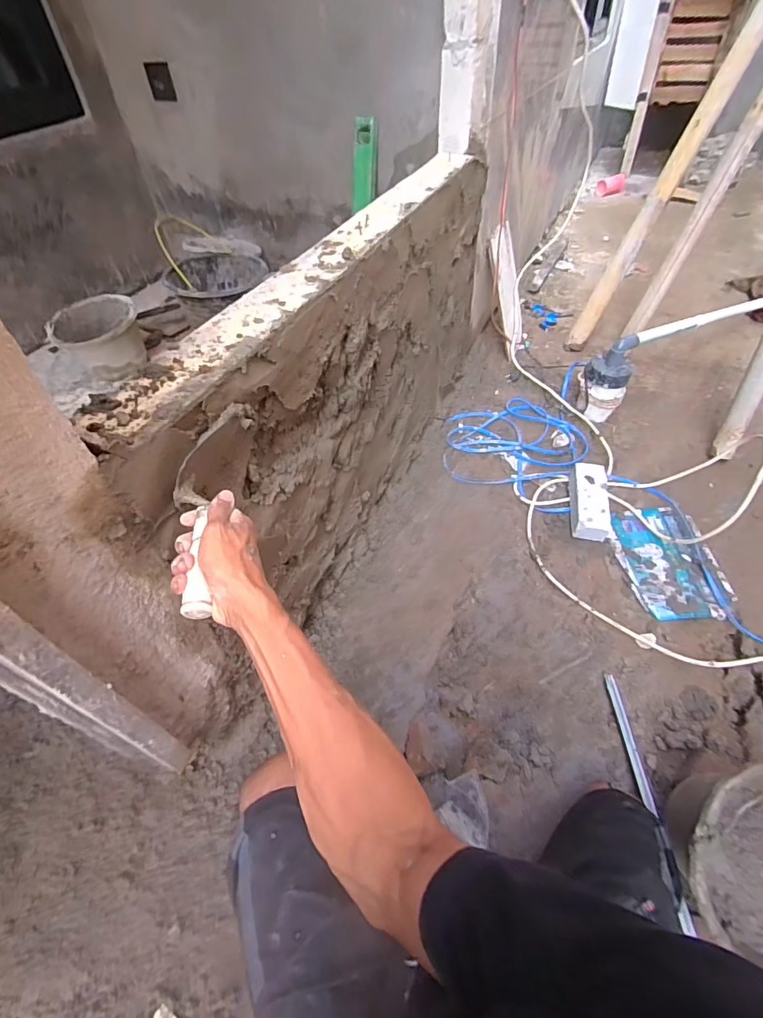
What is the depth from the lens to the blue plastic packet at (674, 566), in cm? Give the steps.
Edges: (612, 511), (724, 618)
Actual size parallel to the image plane ≈ 35.8 cm
Size in pixels = √((724 − 612)² + (618 − 511)²) = 155 px
Focal length ≈ 470 px
Distance from the camera = focal length × actual size / size in pixels = 470 × 35.8 / 155 = 108.6 cm
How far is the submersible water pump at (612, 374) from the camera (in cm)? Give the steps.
Edges: (629, 336), (601, 424)
Actual size parallel to the image plane ≈ 27.1 cm
Size in pixels = √((629 − 601)² + (424 − 336)²) = 92 px
Distance from the camera = focal length × actual size / size in pixels = 470 × 27.1 / 92 = 138.4 cm
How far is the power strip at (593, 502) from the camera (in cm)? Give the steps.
Edges: (588, 463), (591, 541)
Actual size parallel to the image plane ≈ 19.5 cm
Size in pixels = √((591 − 588)² + (541 − 463)²) = 78 px
Distance from the camera = focal length × actual size / size in pixels = 470 × 19.5 / 78 = 117.5 cm
